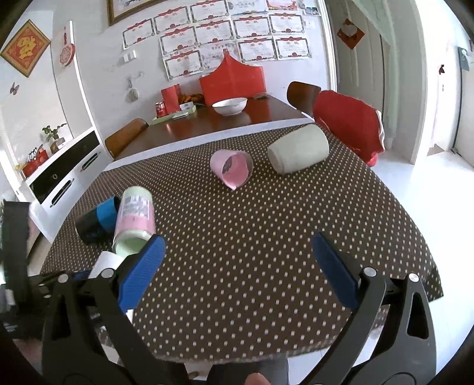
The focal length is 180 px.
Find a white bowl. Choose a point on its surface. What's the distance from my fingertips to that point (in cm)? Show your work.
Where the fingertips would meet: pixel (239, 233), depth ≈ 12.9 cm
White bowl: pixel (234, 106), depth ≈ 76.9 cm
Forward = object depth - fingertip depth = 76.9 - 12.9 = 64.0 cm
Right of the fingertips ≈ -1.7 cm
Down from the fingertips ≈ -37.9 cm
Total distance = sqrt(forward^2 + right^2 + down^2) = sqrt(64.0^2 + (-1.7)^2 + (-37.9)^2) = 74.4 cm
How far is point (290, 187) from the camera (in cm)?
32.0
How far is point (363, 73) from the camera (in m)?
1.496
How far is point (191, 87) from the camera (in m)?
1.212
